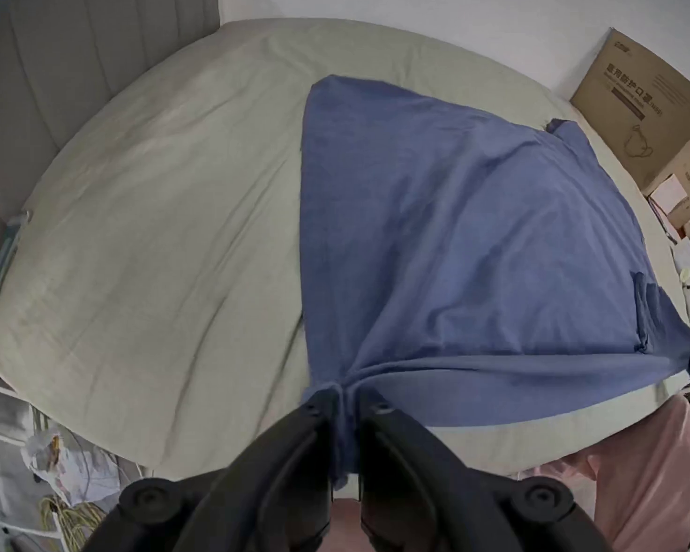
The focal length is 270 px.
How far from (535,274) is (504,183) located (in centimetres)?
12.5

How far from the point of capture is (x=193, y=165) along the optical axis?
0.742 feet

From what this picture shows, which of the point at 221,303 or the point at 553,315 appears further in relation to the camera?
the point at 553,315

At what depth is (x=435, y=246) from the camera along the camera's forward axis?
0.678 ft

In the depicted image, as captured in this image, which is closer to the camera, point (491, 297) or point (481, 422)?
point (481, 422)

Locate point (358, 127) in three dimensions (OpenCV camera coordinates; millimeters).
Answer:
(15, -172, 279)

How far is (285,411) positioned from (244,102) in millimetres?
353

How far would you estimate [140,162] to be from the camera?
0.22 metres

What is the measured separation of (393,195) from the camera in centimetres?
23.2

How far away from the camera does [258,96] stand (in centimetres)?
29.7

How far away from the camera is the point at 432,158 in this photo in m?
0.27

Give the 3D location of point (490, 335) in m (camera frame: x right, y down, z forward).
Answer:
(0.109, 0.044, 0.178)

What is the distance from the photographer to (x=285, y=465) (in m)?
0.06

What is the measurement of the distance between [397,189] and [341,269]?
0.10 m

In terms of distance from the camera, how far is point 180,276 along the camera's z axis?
174 mm

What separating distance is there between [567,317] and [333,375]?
227mm

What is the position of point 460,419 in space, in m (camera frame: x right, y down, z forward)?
(0.075, 0.093, 0.147)

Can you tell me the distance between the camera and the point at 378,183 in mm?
237

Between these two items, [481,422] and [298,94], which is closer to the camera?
[481,422]

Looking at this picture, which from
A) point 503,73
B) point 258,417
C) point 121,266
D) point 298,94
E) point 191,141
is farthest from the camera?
point 503,73

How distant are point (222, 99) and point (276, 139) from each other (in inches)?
5.60

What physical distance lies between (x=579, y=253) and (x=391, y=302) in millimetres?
269

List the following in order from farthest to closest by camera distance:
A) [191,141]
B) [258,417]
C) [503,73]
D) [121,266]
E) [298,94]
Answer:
[503,73]
[298,94]
[191,141]
[121,266]
[258,417]
